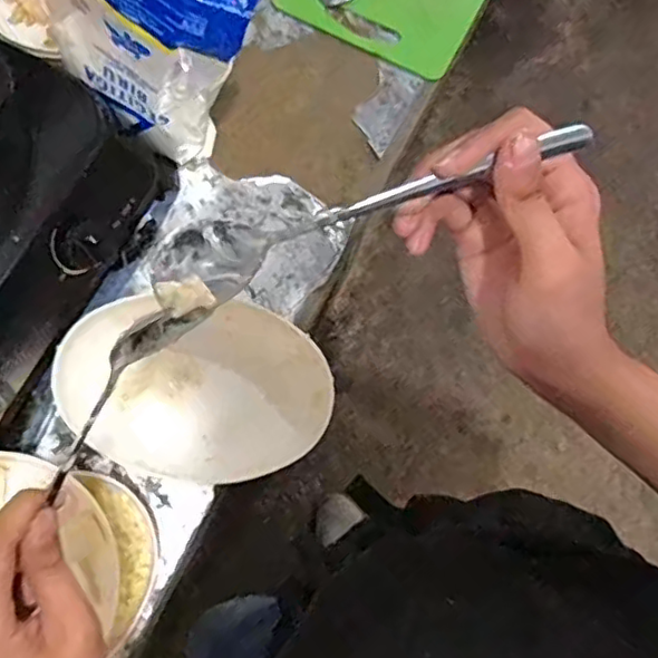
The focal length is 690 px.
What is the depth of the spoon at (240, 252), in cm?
31.0
